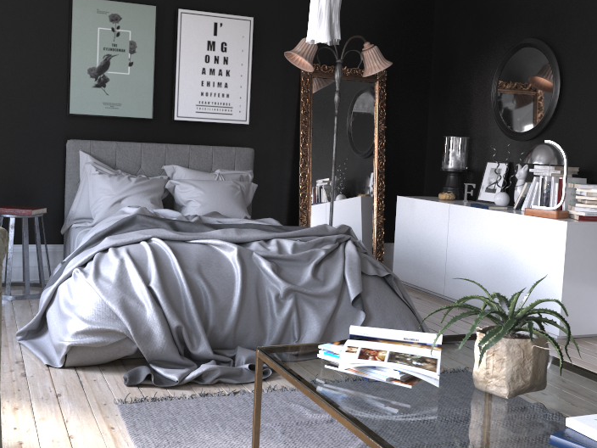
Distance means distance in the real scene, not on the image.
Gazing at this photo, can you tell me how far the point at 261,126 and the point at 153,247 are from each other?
10.2 ft

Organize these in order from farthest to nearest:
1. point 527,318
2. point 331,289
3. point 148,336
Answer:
point 331,289 → point 148,336 → point 527,318

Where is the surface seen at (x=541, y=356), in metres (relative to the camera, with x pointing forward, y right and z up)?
(2.41, 0.77, -0.42)

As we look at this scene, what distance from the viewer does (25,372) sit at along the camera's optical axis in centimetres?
419

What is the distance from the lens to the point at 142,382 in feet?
13.4

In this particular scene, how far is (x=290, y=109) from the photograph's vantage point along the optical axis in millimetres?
7664

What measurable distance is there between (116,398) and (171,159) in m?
3.55

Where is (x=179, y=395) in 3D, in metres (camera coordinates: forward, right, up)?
(3.96, -0.62, -0.90)

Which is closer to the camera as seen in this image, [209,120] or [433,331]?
[433,331]

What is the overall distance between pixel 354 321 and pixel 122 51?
3.60 m

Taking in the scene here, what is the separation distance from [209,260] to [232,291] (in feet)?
0.85

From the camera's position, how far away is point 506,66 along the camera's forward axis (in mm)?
7040

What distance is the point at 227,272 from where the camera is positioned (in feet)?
15.5

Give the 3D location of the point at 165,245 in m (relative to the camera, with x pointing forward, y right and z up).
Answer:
(4.70, -0.83, -0.13)

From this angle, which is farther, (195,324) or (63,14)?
(63,14)

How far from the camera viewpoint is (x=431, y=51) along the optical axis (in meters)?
8.24

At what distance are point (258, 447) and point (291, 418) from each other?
0.82 meters

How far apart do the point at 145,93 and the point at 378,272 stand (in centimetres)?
315

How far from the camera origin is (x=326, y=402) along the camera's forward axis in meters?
2.30

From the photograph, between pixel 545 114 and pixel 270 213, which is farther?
pixel 270 213

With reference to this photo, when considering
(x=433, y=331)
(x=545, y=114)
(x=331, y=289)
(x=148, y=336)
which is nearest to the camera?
(x=148, y=336)

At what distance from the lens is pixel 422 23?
816 centimetres

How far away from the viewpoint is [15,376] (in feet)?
13.6
